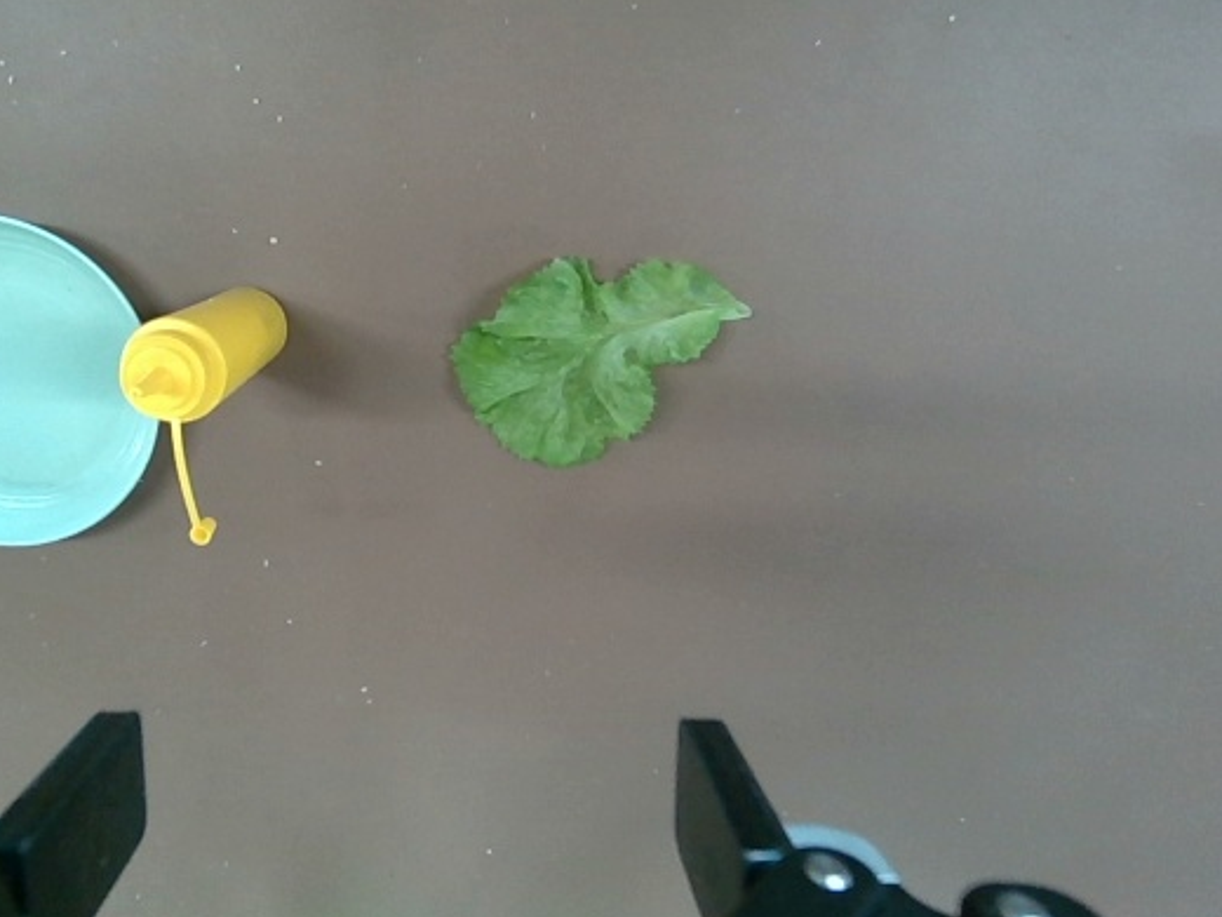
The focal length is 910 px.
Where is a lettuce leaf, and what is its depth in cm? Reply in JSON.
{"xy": [553, 370], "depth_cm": 53.5}
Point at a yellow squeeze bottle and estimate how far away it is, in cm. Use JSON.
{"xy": [186, 358], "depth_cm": 38.9}
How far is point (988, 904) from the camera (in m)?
0.097
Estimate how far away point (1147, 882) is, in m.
0.627
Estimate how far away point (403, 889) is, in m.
0.638
